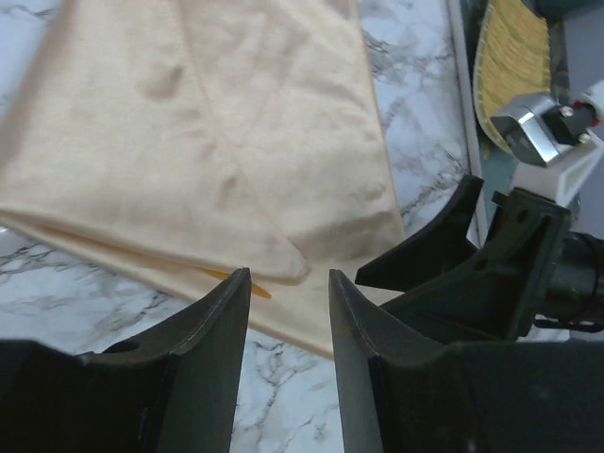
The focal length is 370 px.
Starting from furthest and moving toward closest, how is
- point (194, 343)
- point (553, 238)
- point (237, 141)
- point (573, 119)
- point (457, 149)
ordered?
point (457, 149), point (237, 141), point (573, 119), point (553, 238), point (194, 343)

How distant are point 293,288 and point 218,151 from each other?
12.4 centimetres

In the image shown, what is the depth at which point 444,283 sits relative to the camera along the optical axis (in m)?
0.21

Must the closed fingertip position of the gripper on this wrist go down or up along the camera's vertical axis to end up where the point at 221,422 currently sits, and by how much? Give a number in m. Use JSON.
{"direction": "down", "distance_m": 0.032}

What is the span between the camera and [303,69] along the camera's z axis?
12.30 inches

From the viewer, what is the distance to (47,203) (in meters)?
0.21

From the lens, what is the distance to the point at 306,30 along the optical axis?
12.36 inches

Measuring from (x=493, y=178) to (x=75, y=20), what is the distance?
0.47 metres

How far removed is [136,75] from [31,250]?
124 mm

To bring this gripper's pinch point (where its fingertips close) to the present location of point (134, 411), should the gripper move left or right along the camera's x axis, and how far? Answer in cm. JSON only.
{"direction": "left", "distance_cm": 1.9}

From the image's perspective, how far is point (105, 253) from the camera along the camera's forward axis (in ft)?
0.74

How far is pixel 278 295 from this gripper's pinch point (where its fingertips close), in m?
0.15

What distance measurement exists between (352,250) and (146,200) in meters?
0.18

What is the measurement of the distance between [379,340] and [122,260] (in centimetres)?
20.1

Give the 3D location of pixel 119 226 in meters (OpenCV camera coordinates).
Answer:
(-0.116, -0.003, 0.230)

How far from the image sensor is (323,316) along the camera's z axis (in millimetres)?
323

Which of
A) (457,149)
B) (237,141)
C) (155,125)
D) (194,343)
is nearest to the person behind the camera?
(194,343)

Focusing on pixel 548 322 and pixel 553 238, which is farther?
pixel 548 322

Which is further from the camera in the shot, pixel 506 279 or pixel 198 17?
pixel 198 17

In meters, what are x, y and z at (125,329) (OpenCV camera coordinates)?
(-0.115, 0.063, 0.234)

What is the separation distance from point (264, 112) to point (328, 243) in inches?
4.86

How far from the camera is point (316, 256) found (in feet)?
1.05

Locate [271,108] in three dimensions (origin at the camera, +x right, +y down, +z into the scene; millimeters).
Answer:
(-27, -98, 295)

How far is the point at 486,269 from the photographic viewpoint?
19.9cm

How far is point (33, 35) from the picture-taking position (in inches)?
8.11

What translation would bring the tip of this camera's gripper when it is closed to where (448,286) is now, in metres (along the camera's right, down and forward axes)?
(0.089, 0.013, 0.061)

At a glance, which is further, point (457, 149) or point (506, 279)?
point (457, 149)
